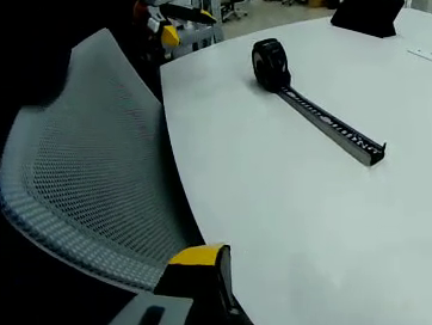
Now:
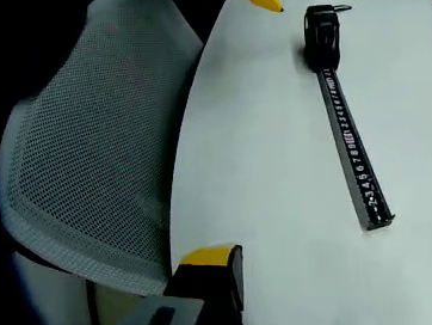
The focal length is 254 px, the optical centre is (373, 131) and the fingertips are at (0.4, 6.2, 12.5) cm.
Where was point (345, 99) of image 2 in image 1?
[308, 100]
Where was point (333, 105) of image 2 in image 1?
[301, 106]
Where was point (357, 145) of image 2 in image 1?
[334, 120]
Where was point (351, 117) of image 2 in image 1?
[319, 108]
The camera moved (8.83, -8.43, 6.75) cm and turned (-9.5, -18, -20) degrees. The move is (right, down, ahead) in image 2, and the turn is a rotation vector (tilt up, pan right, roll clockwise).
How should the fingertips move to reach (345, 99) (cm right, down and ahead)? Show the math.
In image 1: (308, 100)
Lens distortion: small
Corrected for the turn = (308, 100) rotated by (9.5, 18, 20) degrees = (409, 51)
Disparity in x = 409 - 345 = 64 px
Pixels from centre = 409 - 373 = 36 px
Depth = (focal length * move right - pixels from centre * move ahead) / disparity = (254 * 8.83 - 36 * 6.75) / 64 = (2242.82 - 243) / 64 = 1999.82 / 64 = 31.2 cm
Right of the camera = (x - centre x) * depth / focal length = (345 - 373) * 31.2 / 254 = -3.4 cm
Down from the camera = (y - centre y) * depth / focal length = (99 - 131) * 31.2 / 254 = -3.9 cm
Offset = (right, down, depth) - fingertips = (-3.4, -3.9, 31.2) - (0.4, 6.2, 12.5) = (-3.8, -10.1, 18.7) cm
If I closed now, would that point be between the fingertips? no
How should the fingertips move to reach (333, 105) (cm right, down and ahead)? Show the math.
In image 1: (301, 106)
Lens distortion: small
Corrected for the turn = (301, 106) rotated by (9.5, 18, 20) degrees = (400, 55)
Disparity in x = 400 - 333 = 67 px
Pixels from centre = 400 - 373 = 27 px
Depth = (focal length * move right - pixels from centre * move ahead) / disparity = (254 * 8.83 - 27 * 6.75) / 67 = (2242.82 - 182.25) / 67 = 2060.57 / 67 = 30.8 cm
Right of the camera = (x - centre x) * depth / focal length = (333 - 373) * 30.8 / 254 = -4.9 cm
Down from the camera = (y - centre y) * depth / focal length = (105 - 131) * 30.8 / 254 = -3.2 cm
Offset = (right, down, depth) - fingertips = (-4.9, -3.2, 30.8) - (0.4, 6.2, 12.5) = (-5.3, -9.4, 18.3) cm
If I closed now, would that point be between the fingertips? no
